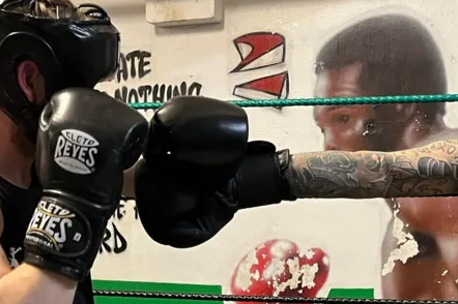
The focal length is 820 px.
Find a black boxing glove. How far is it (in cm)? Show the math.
Position in the image: (80, 177)
Edges: (57, 272), (101, 92)
Apparent span = √((101 - 57)² + (272 - 92)²) = 185 px
True span ≈ 28.7 cm
Distance = focal length × true span / apparent span = 820 × 28.7 / 185 = 127.2 cm
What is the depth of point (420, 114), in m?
2.65
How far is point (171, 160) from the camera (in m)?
1.42
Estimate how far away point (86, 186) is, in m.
1.26
